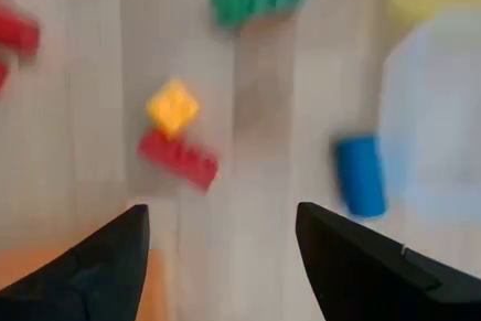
Pretend the robot grabs the blue cylinder @ (360, 177) and brings it to the yellow block @ (173, 106). Does the gripper carry it left or right in the frame? left
Would moving the gripper ahead by 10 centimetres carry its fingertips past the yellow block @ (173, 106)? nope
Looking at the picture, is the blue cylinder @ (360, 177) down or up from the yellow block @ (173, 106)? Just say which. down
Will the fingertips go beyond the blue cylinder @ (360, 177) if the gripper is pushed forward 23 centimetres? yep
